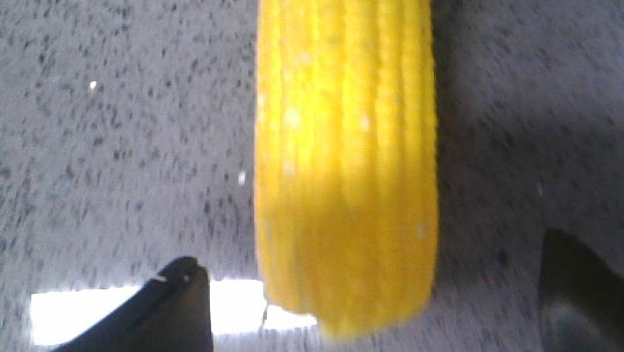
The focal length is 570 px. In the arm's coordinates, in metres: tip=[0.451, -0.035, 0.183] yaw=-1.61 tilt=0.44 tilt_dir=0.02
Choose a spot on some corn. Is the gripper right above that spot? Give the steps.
Corn: pixel (346, 195)
Going straight down, the gripper lands at: (384, 274)
Error right in the picture ≈ -0.010 m
Error up in the picture ≈ 0.020 m
Picture right, in the arm's axes = (cos(yaw), sin(yaw)) = (cos(-1.61), sin(-1.61)) = (-0.039, -0.999)
Picture up, in the arm's axes = (-sin(yaw), cos(yaw)) = (0.999, -0.039)
Move = error right × picture right + error up × picture up = -0.010 × (-0.039, -0.999) + 0.020 × (0.999, -0.039) = (0.020, 0.009) m
New position = tip + move = (0.451, -0.035) + (0.020, 0.009) = (0.471, -0.026) m
Length of the move = √(0.020² + 0.009²) = 0.022 m
Lined up (within 0.02 m)? 0.022 ≥ 0.02, so no
